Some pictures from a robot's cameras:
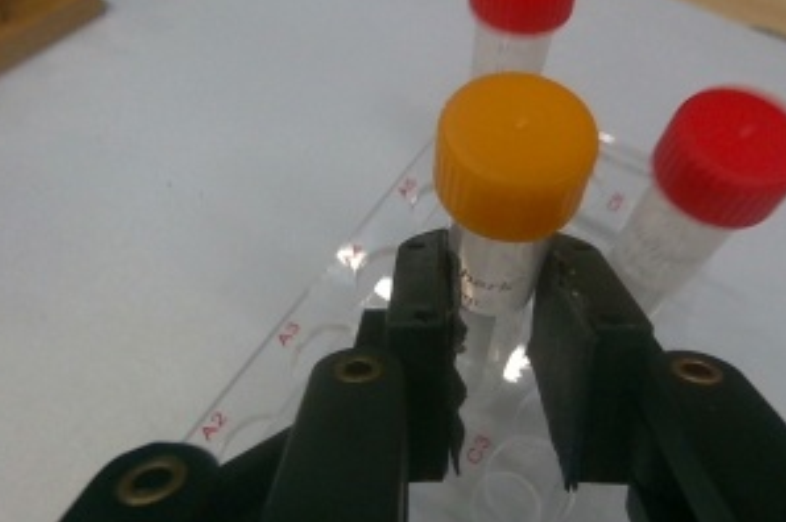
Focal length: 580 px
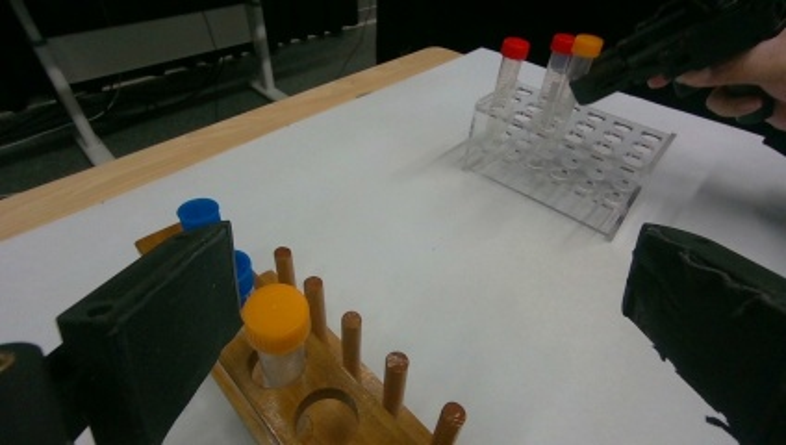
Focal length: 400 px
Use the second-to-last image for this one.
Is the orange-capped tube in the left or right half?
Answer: right
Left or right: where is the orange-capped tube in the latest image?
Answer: left
